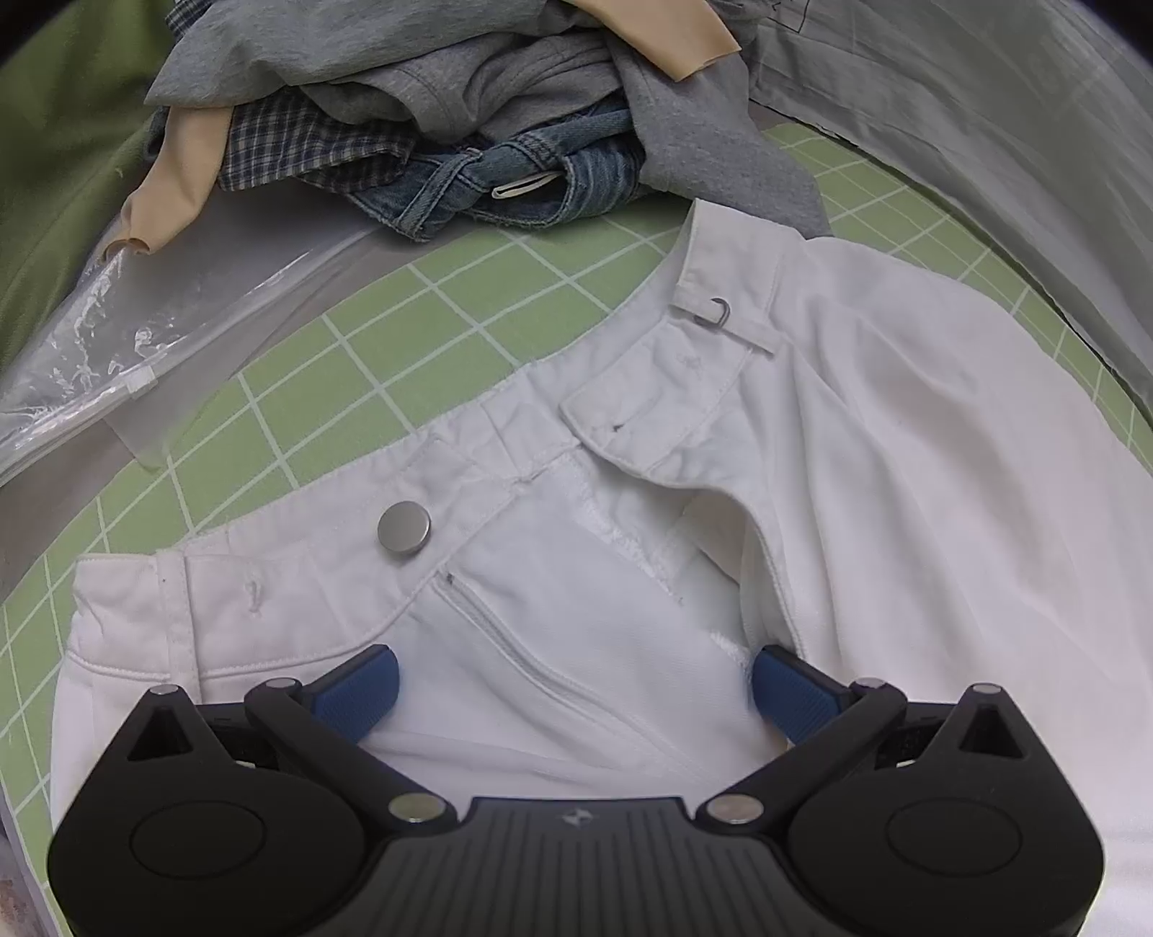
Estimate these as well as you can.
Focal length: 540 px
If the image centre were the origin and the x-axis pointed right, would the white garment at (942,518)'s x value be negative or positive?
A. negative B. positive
B.
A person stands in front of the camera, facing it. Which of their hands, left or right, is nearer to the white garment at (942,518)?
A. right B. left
B.
